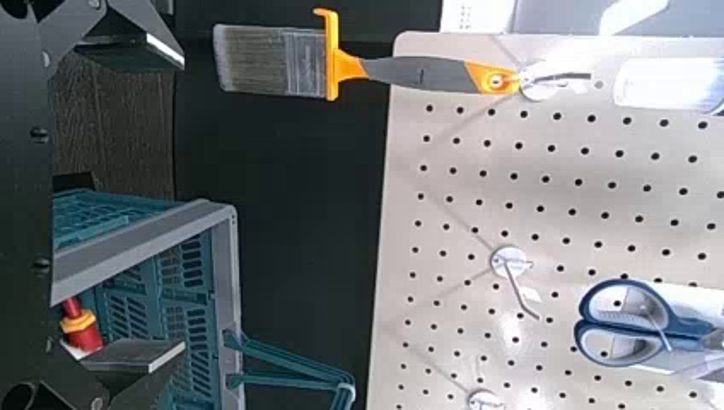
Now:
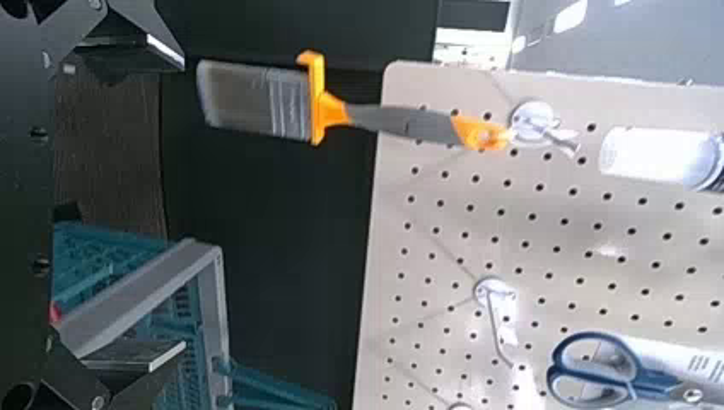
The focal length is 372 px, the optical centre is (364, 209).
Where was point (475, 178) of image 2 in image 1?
[487, 143]
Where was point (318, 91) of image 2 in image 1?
[333, 46]
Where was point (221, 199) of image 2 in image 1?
[232, 182]
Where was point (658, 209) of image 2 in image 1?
[671, 163]
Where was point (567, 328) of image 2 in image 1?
hidden
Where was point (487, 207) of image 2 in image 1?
[500, 172]
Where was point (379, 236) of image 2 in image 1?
[392, 209]
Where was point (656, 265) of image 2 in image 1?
[675, 223]
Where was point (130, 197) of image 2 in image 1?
[142, 177]
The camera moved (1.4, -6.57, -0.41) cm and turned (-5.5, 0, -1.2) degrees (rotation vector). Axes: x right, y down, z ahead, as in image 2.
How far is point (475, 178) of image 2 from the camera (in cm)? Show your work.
Same point in image 1: (487, 143)
Lens distortion: small
With the camera's turn undone = (487, 143) rotated by (5.5, 0, 1.2) degrees = (491, 108)
Parallax in y = 108 - 178 = -70 px
Pixels from centre = 108 - 209 = -101 px
Depth = (focal length * move down - pixels from centre * move ahead) / parallax = (372 * (-6.57) - (-101) * (-0.41)) / (-70) = (-2444.04 - 41.41) / (-70) = -2485.45 / (-70) = 35.5 cm
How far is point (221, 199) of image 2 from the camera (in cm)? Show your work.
Same point in image 1: (232, 182)
Lens distortion: small
With the camera's turn undone = (232, 182) rotated by (5.5, 0, 1.2) degrees = (231, 143)
Parallax in y = 143 - 199 = -56 px
Pixels from centre = 143 - 209 = -66 px
Depth = (focal length * move down - pixels from centre * move ahead) / parallax = (372 * (-6.57) - (-66) * (-0.41)) / (-56) = (-2444.04 - 27.06) / (-56) = -2471.1 / (-56) = 44.1 cm
